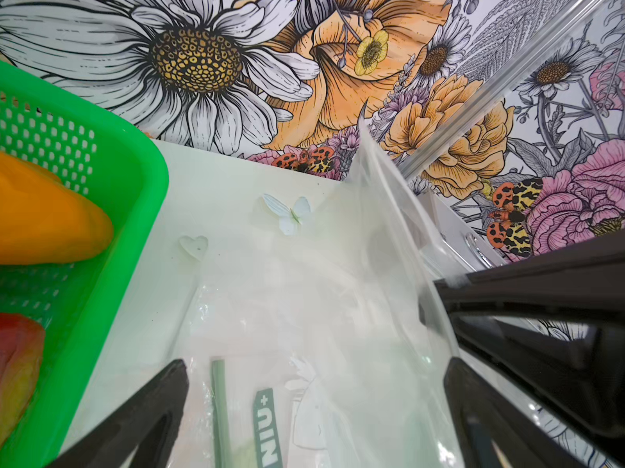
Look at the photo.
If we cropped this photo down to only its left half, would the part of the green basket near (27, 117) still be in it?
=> Yes
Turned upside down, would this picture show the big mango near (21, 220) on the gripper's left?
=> No
